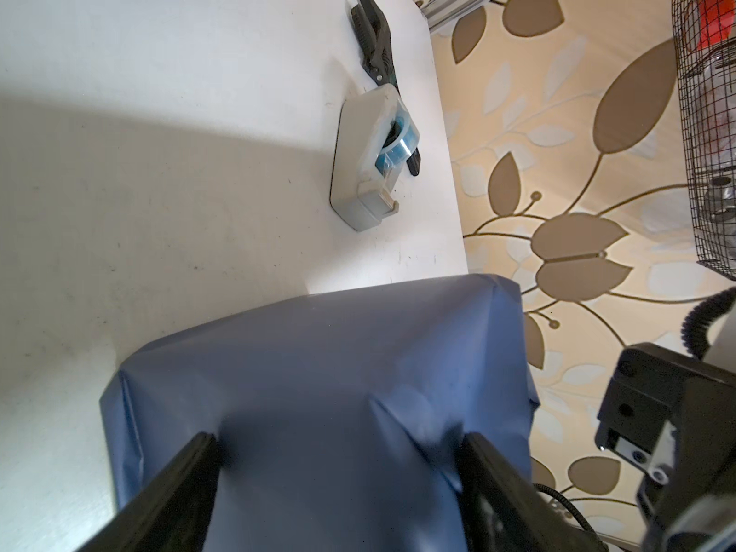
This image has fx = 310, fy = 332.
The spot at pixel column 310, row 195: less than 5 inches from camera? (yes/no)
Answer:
No
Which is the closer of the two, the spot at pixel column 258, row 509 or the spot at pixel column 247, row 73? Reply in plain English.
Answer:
Checking the spot at pixel column 258, row 509 against the spot at pixel column 247, row 73, the one with less depth is the spot at pixel column 258, row 509.
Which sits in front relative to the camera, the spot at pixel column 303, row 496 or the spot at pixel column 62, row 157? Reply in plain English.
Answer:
When the spot at pixel column 303, row 496 and the spot at pixel column 62, row 157 are compared by distance to the camera, the closer is the spot at pixel column 303, row 496.
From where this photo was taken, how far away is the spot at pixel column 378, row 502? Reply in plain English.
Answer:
The spot at pixel column 378, row 502 is at a depth of 2.9 inches.
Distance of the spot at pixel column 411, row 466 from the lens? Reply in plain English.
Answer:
The camera depth at the spot at pixel column 411, row 466 is 2.9 inches.
